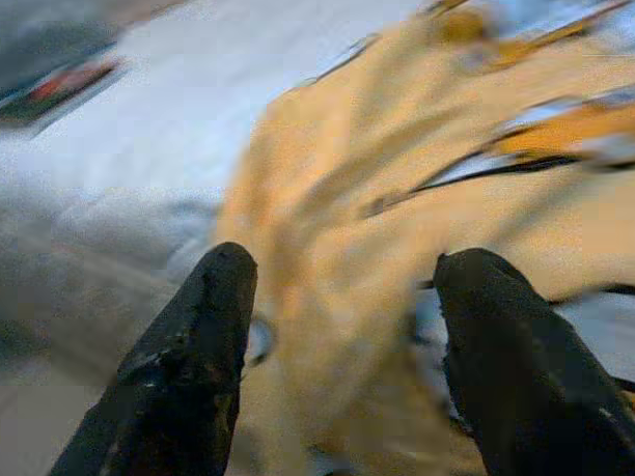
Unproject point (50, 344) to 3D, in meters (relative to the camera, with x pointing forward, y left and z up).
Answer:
(0.919, 0.582, -0.232)

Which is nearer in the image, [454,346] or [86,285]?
[454,346]

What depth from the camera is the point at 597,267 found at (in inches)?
9.26

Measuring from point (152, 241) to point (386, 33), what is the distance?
307mm

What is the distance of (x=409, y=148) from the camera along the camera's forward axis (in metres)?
0.34

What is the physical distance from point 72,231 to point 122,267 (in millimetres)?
84

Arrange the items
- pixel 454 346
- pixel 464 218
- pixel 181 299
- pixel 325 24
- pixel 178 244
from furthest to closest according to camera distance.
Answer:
pixel 325 24, pixel 178 244, pixel 464 218, pixel 454 346, pixel 181 299

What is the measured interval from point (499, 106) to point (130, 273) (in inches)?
16.45

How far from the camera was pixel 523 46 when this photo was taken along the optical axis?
458mm

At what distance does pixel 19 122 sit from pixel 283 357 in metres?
0.59

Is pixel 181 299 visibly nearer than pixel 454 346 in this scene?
Yes

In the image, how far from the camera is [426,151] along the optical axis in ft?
1.12

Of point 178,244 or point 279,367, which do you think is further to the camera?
point 178,244

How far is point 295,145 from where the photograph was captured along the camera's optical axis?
0.33m

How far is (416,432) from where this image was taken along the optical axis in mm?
321

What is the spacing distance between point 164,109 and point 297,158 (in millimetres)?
332

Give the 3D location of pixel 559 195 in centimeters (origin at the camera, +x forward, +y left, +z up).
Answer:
(26.1, -14.9, 2.6)

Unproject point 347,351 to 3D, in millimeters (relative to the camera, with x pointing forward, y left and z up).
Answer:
(288, -20, -77)

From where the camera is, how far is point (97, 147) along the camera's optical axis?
534mm

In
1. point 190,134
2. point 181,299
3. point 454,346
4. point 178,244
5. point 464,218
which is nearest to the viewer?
point 181,299

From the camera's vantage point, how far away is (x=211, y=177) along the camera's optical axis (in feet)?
1.37

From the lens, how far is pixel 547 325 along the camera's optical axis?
0.07m

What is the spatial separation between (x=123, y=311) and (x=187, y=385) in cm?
55.0
